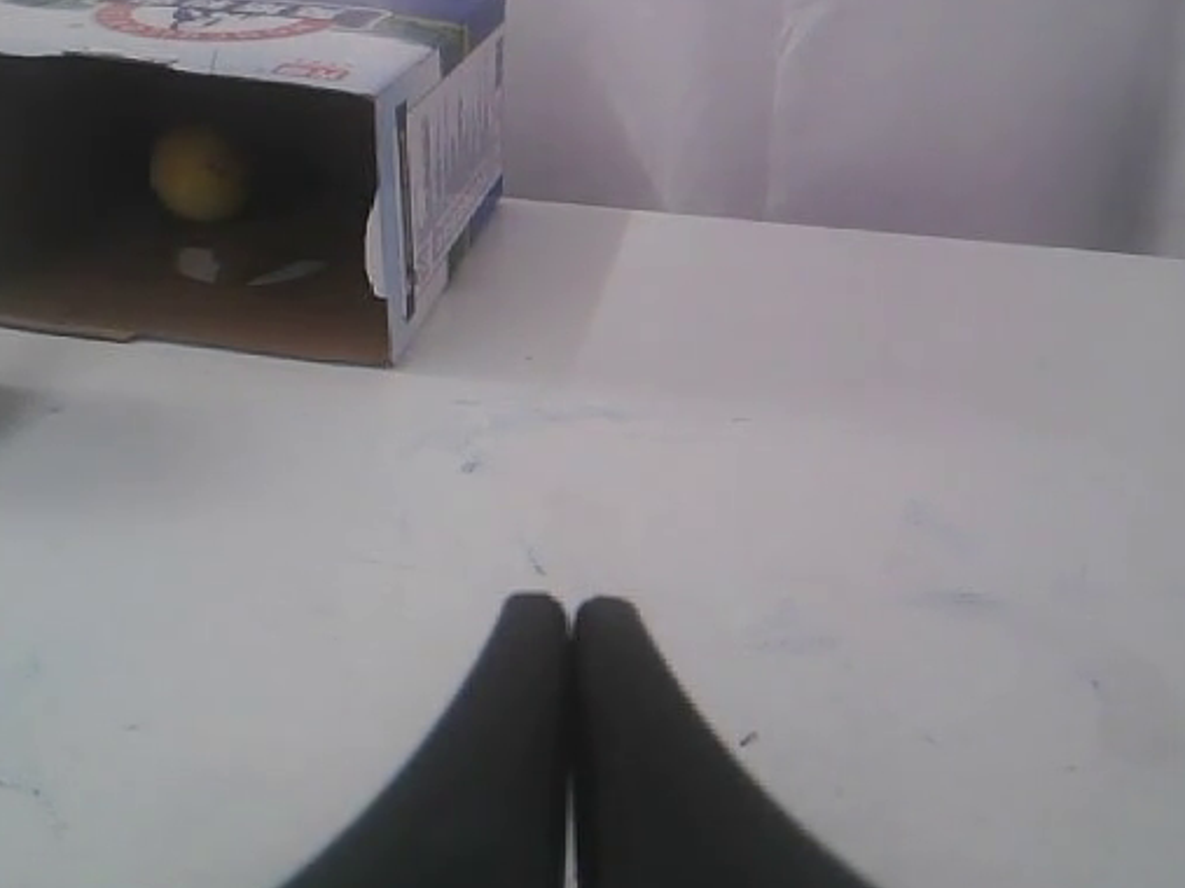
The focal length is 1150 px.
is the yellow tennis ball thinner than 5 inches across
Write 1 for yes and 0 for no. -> 1
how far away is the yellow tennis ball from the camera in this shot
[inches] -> Approximately 26.7 inches
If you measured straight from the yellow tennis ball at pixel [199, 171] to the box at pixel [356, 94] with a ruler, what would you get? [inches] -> Approximately 9.4 inches
